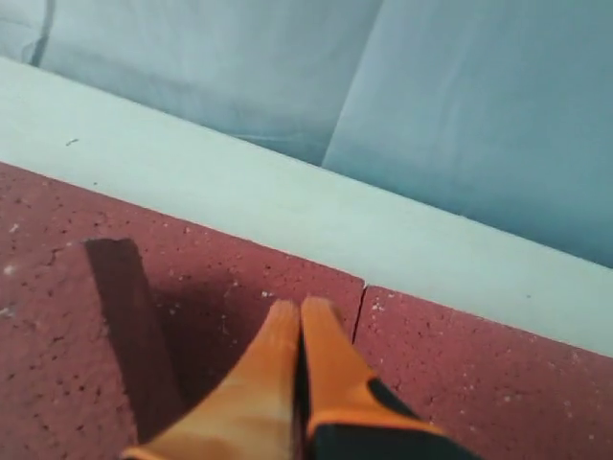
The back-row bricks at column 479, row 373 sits 0.224 m from the camera.
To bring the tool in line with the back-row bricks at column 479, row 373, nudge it right.
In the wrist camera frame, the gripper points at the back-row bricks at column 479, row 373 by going down.
